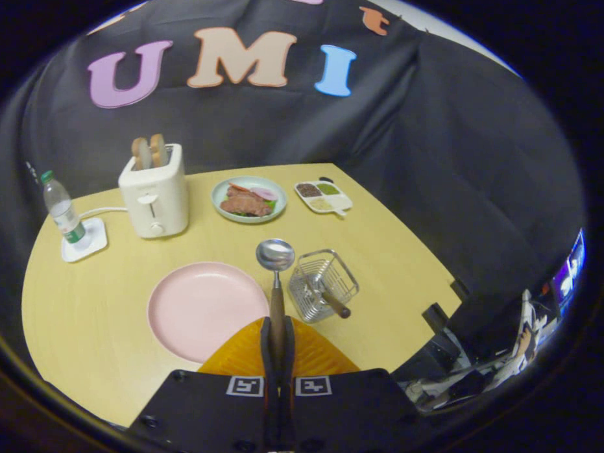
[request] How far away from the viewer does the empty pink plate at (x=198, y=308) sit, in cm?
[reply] Roughly 28.9 cm.
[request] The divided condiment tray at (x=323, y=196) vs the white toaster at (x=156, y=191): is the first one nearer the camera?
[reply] Nope.
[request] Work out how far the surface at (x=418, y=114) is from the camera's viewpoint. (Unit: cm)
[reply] Roughly 75.9 cm.
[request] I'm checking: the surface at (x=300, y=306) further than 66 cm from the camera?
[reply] Nope.
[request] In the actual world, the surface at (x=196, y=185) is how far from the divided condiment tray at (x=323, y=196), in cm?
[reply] Roughly 39.1 cm.
